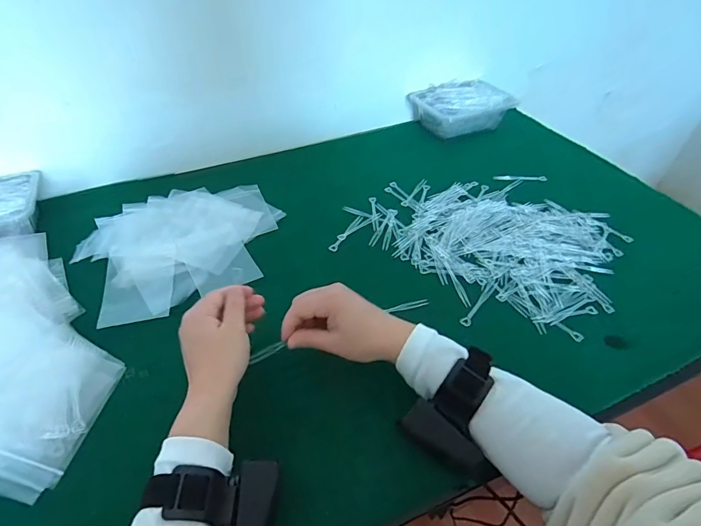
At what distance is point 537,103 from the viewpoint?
5.594ft

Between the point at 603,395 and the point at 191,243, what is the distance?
0.522m

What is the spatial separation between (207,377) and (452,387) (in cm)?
21.4

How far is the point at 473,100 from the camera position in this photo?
28.54 inches

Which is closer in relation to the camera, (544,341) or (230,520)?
(230,520)

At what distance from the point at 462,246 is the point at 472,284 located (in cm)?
6.7

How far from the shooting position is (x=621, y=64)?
1.336m

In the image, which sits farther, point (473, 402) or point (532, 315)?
point (532, 315)

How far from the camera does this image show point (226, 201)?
0.606 m

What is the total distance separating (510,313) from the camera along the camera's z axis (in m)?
0.483

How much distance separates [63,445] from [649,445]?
0.497 m

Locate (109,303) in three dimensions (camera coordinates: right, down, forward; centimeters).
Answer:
(-29.1, 4.9, 47.0)

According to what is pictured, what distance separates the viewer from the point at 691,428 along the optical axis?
3.723 ft

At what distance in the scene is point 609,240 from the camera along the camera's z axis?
0.568 m

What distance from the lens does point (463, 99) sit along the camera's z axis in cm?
73.4

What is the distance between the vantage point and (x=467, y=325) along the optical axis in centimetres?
46.8

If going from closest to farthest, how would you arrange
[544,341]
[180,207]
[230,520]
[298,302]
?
[230,520]
[298,302]
[544,341]
[180,207]

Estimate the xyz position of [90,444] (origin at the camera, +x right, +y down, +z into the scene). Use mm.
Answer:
(-247, 172, 369)

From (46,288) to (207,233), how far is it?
0.198 metres

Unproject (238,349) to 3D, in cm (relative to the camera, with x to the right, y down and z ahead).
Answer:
(-10.2, 7.9, 36.1)

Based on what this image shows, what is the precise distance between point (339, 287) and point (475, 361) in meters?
0.143

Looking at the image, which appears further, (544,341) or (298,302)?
(544,341)

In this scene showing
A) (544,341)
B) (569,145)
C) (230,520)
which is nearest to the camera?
(230,520)
